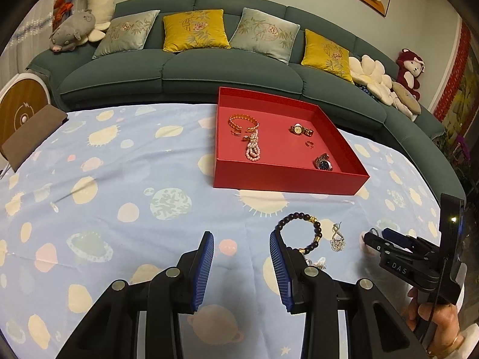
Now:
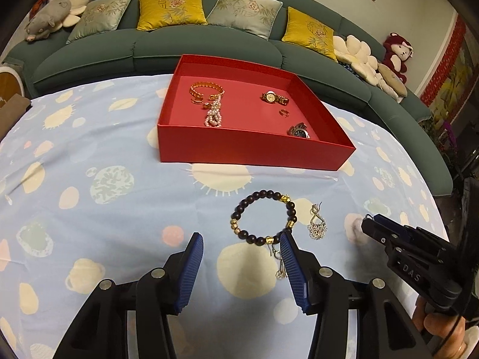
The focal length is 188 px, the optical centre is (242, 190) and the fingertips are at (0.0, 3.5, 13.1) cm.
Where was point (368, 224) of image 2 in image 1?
[368, 237]
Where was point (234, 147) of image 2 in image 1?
[274, 178]
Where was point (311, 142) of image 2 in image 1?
[333, 174]
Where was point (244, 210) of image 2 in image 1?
[282, 228]
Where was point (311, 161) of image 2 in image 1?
[333, 188]
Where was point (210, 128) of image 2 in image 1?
[255, 162]
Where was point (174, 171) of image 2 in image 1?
[226, 195]
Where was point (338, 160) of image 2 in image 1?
[355, 186]
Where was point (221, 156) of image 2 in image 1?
[263, 185]
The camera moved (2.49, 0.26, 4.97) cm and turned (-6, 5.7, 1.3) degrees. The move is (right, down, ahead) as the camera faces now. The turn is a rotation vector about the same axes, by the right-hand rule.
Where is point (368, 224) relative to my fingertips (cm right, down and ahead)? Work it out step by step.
In image 1: (368, 237)
Lens distortion: too large to triangulate
Estimated depth ~ 17.6 cm
Right of the camera ~ 14.3 cm
Down from the camera ~ 3.9 cm
From the fingertips = (right, down, depth) - fingertips = (14.3, 3.9, 17.6) - (0.0, 3.5, 13.1) = (14.3, 0.4, 4.5) cm
Between the fingers? no
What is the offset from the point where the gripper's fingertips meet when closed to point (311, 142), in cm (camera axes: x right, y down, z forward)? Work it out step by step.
In image 1: (333, 174)
Lens distortion: too large to triangulate
Estimated depth ~ 19.2 cm
Right of the camera ~ 7.5 cm
Down from the camera ~ -5.3 cm
From the fingertips = (right, down, depth) - fingertips = (7.5, -5.3, 19.2) - (0.0, 3.5, 13.1) = (7.5, -8.8, 6.1) cm
Between the fingers? no
